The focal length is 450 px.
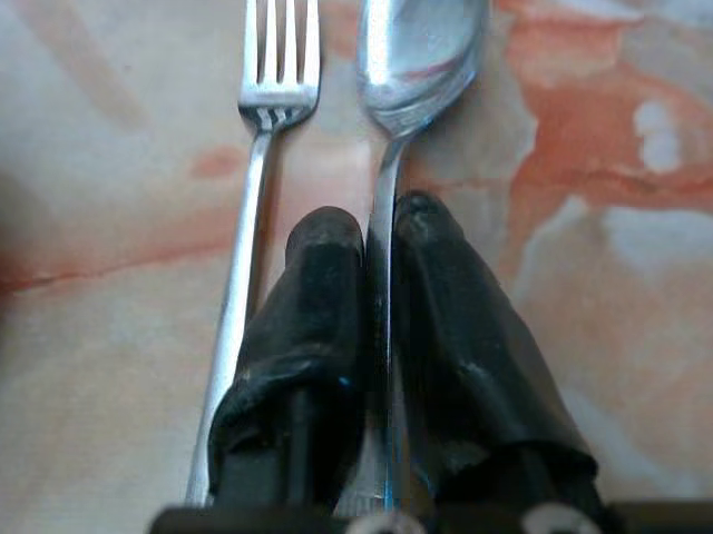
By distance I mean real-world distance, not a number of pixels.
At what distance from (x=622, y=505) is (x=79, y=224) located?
131 mm

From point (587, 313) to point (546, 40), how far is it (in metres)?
0.09

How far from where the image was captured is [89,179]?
0.13m

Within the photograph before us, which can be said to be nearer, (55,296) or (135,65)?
(55,296)

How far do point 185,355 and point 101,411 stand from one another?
20 mm

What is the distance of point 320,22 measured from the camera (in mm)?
146

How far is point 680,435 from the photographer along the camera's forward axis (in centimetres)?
9.0

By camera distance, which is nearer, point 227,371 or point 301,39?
point 227,371

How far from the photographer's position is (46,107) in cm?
14.3

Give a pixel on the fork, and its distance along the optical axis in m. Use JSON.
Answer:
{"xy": [262, 124], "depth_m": 0.126}

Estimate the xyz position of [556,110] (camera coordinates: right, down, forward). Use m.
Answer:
(0.059, -0.045, 0.130)

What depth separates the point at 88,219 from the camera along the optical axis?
119mm

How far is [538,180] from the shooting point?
4.68 inches

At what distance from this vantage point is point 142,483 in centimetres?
8.8

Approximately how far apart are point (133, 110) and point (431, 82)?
0.09 metres

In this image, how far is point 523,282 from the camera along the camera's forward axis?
0.349ft

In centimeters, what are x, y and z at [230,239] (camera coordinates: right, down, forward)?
(-3.1, -0.6, 11.1)
